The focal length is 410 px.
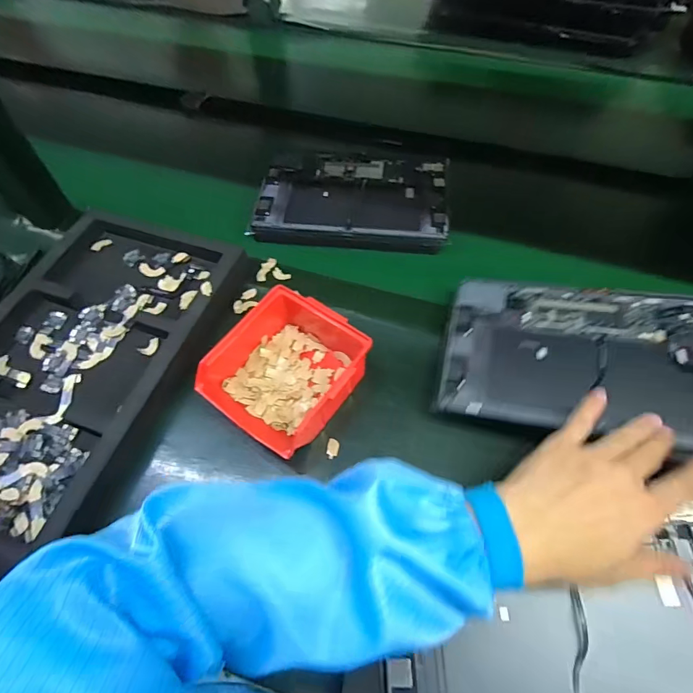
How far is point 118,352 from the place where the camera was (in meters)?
0.45

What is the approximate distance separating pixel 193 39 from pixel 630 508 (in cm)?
155.1

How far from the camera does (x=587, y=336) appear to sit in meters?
0.41

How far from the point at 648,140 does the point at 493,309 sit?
0.72m

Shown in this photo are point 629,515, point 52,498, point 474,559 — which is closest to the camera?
point 474,559

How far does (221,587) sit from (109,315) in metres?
0.37

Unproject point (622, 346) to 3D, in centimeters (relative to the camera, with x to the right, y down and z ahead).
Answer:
(26.6, 0.0, 39.9)

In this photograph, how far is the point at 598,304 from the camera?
0.43 meters

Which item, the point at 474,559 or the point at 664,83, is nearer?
the point at 474,559

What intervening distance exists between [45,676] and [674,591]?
15.11 inches

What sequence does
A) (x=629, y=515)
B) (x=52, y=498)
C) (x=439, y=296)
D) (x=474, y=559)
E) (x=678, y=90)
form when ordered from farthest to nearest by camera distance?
(x=678, y=90), (x=439, y=296), (x=52, y=498), (x=629, y=515), (x=474, y=559)

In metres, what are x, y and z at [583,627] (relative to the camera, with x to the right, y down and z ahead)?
(0.168, 0.200, 0.294)

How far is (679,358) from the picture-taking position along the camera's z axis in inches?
15.12

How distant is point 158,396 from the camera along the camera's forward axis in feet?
1.36

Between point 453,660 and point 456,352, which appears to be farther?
point 456,352

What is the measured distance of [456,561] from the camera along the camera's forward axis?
0.720ft

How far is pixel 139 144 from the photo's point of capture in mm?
691

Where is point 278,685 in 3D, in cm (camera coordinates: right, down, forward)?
(-5.1, 25.4, 31.1)

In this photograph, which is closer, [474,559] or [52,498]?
[474,559]

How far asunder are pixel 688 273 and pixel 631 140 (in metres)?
0.30

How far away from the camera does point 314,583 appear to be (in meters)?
0.22

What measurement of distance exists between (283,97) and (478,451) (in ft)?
3.32

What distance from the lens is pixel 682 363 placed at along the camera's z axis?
38.1 centimetres
